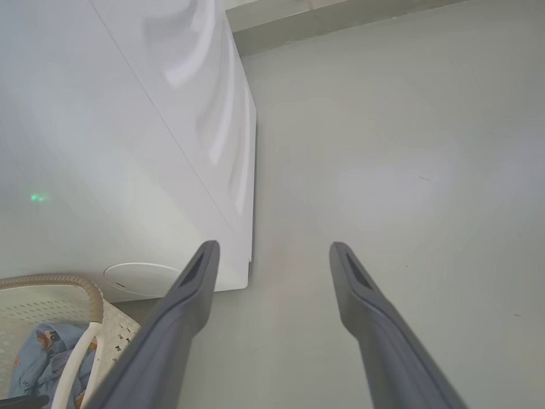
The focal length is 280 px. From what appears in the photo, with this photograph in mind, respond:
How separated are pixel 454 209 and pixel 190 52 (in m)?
0.383

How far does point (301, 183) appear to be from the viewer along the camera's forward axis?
47.3 cm

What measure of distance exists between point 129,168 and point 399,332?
0.591ft

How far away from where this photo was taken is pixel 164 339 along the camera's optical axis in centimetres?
6.3

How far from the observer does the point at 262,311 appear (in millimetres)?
352

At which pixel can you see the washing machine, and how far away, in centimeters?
(102, 142), 16.4 centimeters

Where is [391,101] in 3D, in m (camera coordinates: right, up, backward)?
(0.236, 0.203, -0.550)

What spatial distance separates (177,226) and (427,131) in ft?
1.476

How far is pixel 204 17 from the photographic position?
34.7 cm

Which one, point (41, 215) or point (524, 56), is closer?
point (41, 215)

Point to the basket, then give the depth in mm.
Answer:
[45,281], 295 mm

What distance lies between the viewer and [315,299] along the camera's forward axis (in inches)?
13.54

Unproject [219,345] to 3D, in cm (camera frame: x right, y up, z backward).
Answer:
(-6.6, -17.4, -33.8)

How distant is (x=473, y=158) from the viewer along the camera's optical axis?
1.378 feet

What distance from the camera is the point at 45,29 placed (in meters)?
0.123

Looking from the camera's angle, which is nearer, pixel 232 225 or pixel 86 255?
pixel 86 255

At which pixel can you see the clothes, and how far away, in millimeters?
[37,363], 334 millimeters

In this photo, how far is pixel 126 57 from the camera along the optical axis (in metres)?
0.182

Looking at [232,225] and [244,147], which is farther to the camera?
[244,147]

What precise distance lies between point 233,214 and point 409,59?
0.556 m
